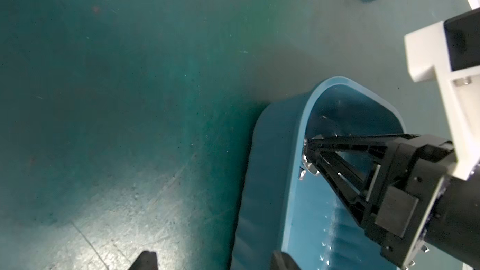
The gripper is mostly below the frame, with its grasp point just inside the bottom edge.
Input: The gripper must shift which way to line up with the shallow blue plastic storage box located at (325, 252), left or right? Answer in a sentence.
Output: Measured against the claw, the shallow blue plastic storage box located at (325, 252) lies right.
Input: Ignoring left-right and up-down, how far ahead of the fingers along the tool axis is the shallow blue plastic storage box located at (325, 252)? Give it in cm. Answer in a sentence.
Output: Depth-wise, along the approach, the shallow blue plastic storage box located at (325, 252) lies in front of the fingers by 11.4 cm.
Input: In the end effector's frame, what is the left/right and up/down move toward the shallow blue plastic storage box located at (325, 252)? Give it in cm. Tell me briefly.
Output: Shift 12.2 cm right and 13.8 cm down.
